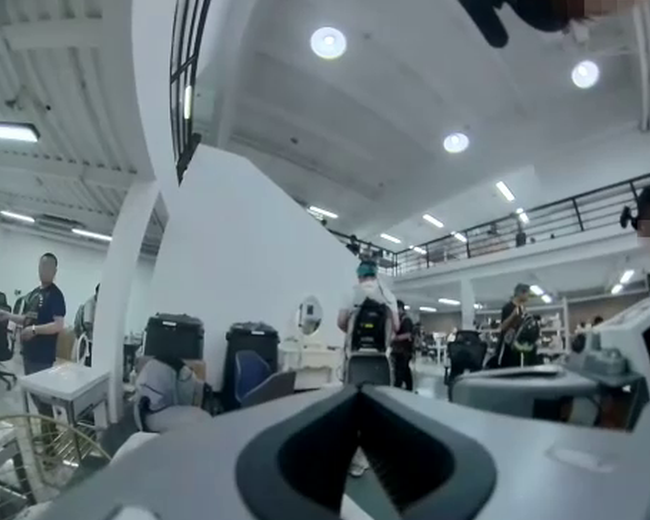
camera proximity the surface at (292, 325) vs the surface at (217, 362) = surface at (217, 362)
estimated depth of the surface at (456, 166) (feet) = 18.0
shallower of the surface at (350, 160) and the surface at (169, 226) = surface at (169, 226)
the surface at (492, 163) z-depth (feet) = 15.7
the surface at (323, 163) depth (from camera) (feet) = 21.7
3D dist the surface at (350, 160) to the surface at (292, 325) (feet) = 17.5
